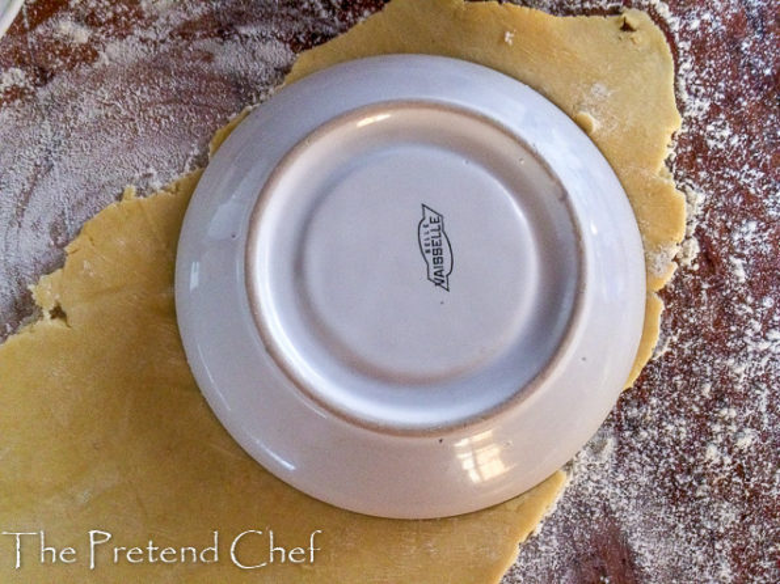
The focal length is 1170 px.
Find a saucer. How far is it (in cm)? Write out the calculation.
Position in the image: (412, 287)
Opposite edges: (195, 197), (624, 377)
Apparent size = √((624 - 195)² + (377 - 197)²) = 465 px
True size ≈ 15.4 cm
Distance from the camera = focal length × true size / apparent size = 1170 × 15.4 / 465 = 38.7 cm
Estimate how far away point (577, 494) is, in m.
0.433
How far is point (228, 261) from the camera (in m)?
0.390
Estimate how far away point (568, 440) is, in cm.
40.0
